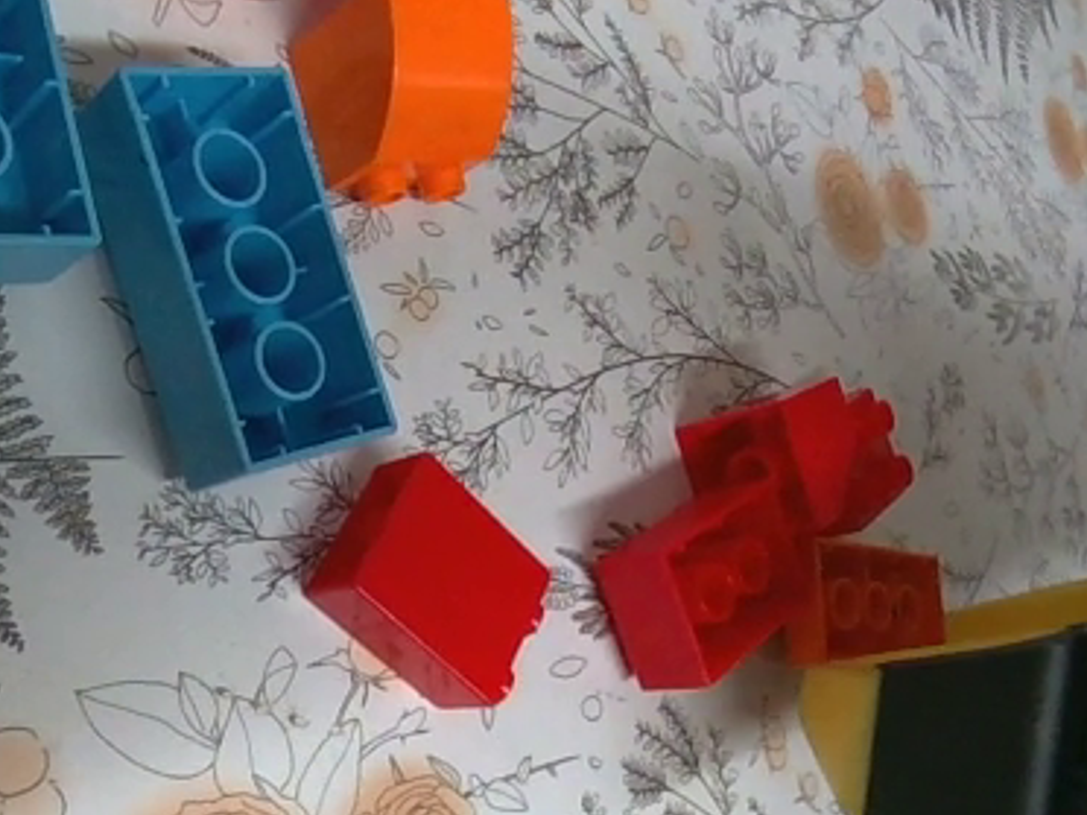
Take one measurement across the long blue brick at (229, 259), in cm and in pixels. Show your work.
True size: about 3.6 cm
Edges: (121, 293), (330, 229)
Apparent size = sqrt((330 - 121)^2 + (293 - 229)^2) = 219 px
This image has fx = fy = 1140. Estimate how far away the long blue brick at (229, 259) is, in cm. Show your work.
Distance from the camera = focal length * true size / apparent size = 1140 * 3.6 / 219 = 18.7 cm
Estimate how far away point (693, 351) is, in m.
0.296
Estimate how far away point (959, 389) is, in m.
0.398
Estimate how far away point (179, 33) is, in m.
0.204
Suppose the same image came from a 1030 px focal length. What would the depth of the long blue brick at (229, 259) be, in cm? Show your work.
Distance from the camera = focal length * true size / apparent size = 1030 * 3.6 / 219 = 16.9 cm
